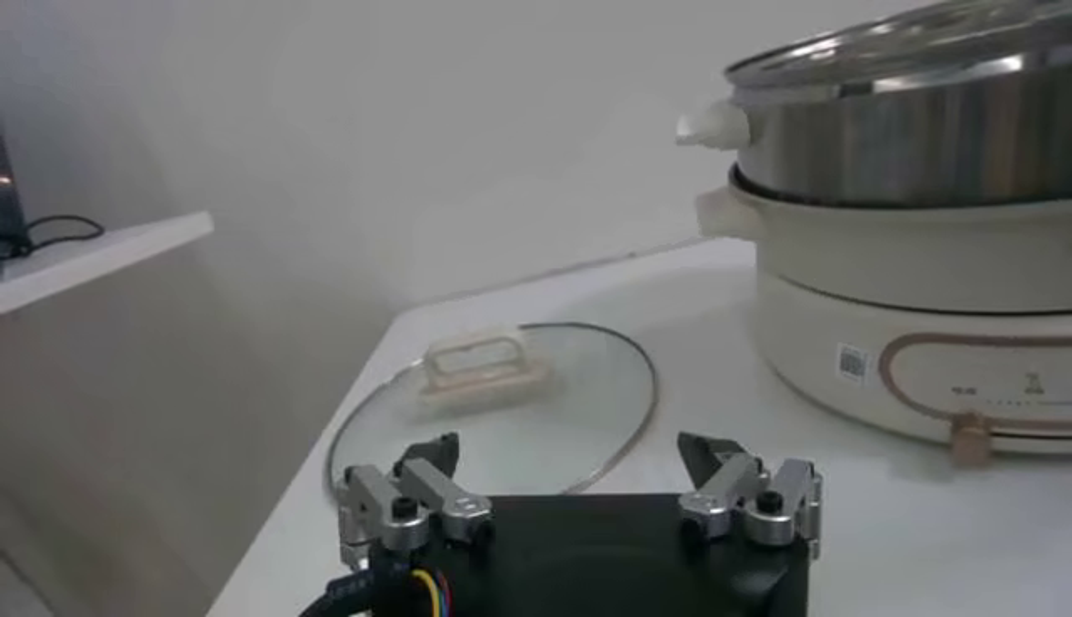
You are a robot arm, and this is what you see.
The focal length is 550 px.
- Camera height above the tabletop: 25 cm
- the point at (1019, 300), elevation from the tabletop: 11 cm
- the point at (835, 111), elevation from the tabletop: 20 cm
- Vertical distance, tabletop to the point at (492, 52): 28 cm
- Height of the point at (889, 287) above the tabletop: 11 cm
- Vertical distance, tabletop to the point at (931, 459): 0 cm
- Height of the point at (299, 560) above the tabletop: 0 cm
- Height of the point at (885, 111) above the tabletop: 20 cm
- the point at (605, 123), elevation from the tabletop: 17 cm
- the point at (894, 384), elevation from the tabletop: 5 cm
